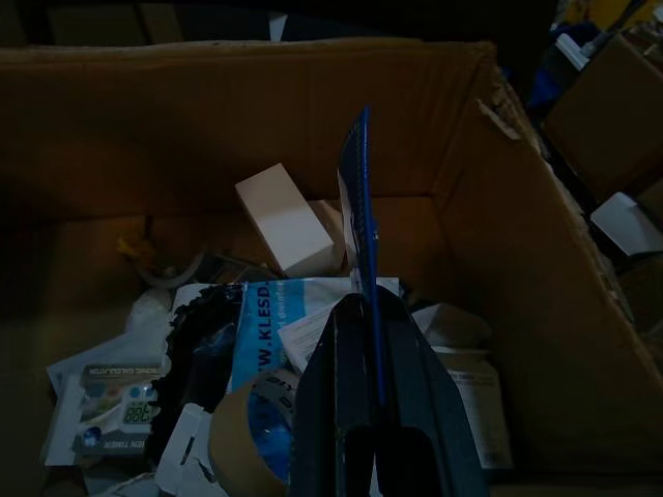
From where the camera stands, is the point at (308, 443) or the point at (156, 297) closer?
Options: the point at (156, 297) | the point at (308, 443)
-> the point at (308, 443)
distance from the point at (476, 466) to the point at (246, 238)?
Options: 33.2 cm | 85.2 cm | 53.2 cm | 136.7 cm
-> 33.2 cm
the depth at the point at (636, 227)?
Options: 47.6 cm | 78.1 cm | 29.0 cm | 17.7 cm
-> 78.1 cm
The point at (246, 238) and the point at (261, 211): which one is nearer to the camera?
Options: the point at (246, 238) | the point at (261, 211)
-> the point at (261, 211)
